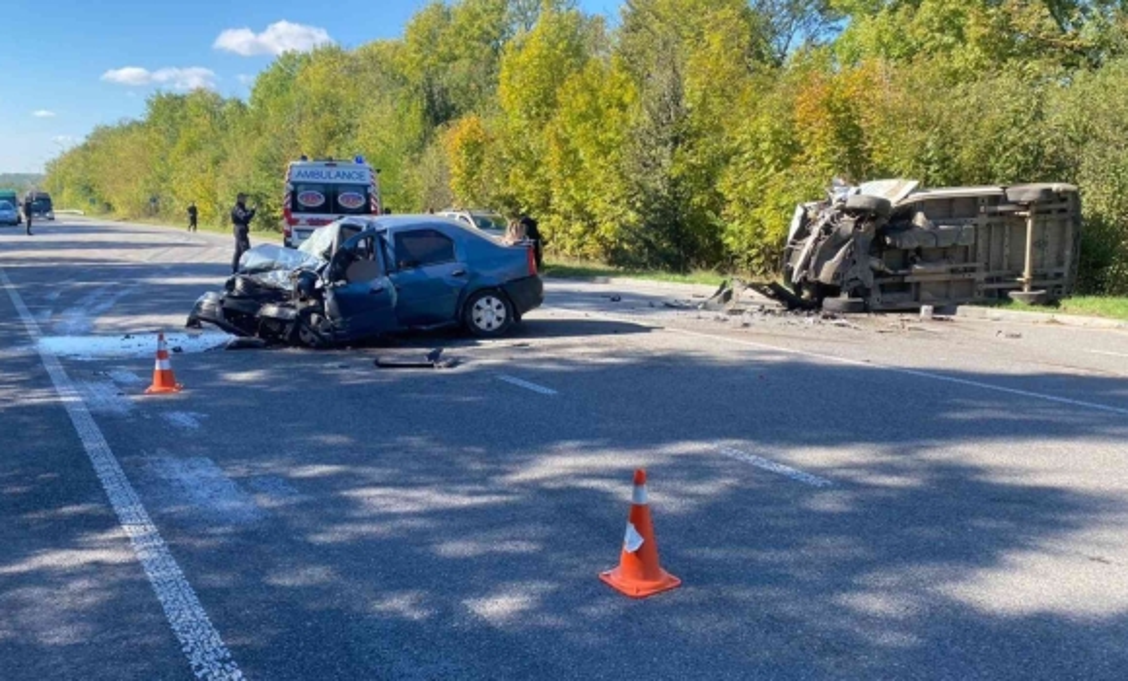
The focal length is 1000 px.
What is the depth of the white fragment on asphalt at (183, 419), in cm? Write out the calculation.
Edges: (162, 414), (204, 418)
Physical size ≈ 37.0 cm
Size in the image = √((204 - 162)² + (418 - 414)²) = 42 px
Distance = focal length · physical size / size in the image = 1000 · 37.0 / 42 = 881.0 cm
